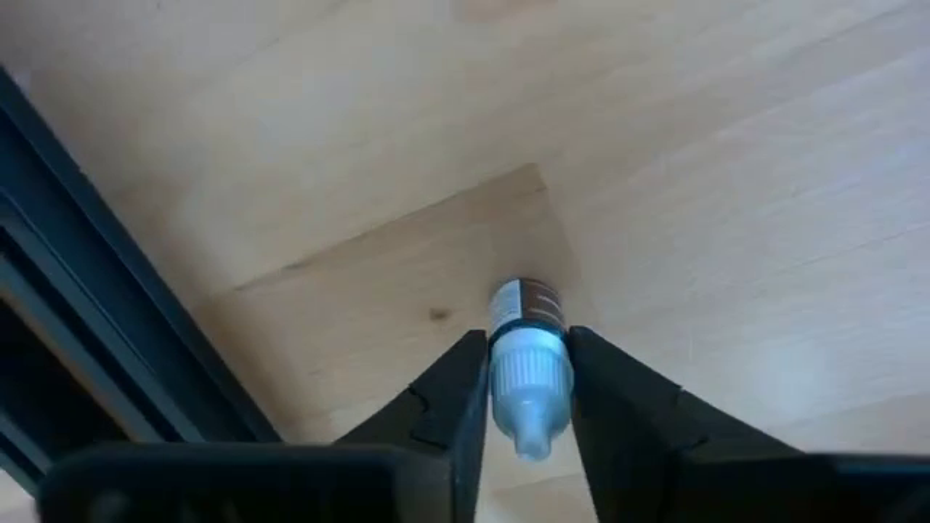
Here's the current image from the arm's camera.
distance from camera to the small food coloring bottle? Round it. Tell me briefly.

Roughly 0.10 meters.

Depth-wise, the black frame rail or the cap: which comes first? Tell me briefly.

The cap is nearer.

check: width of the small food coloring bottle < 0.03 meters?

yes

